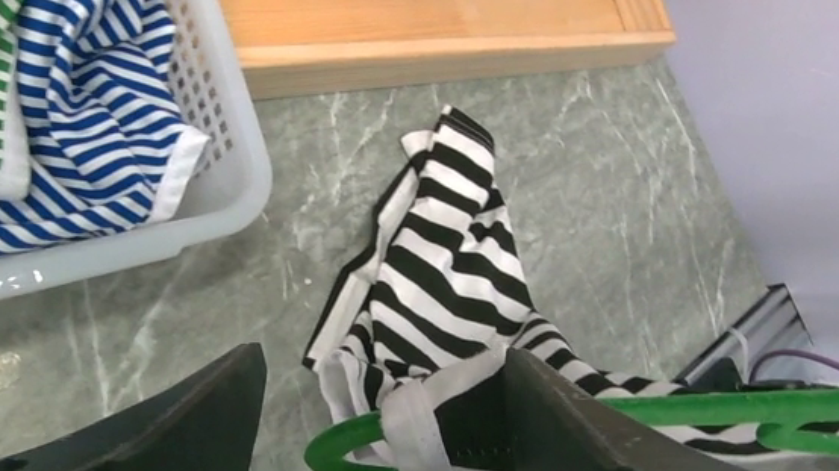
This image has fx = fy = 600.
Query: If you cut the picture in two and binned the half with the part of the striped cloth at pixel (114, 149), which half, right or left, did you bin?
Result: left
Query: To push the striped cloth at pixel (114, 149) off the farther of the photo's left and right edges, which side of it do I poke, right or left?
Result: left
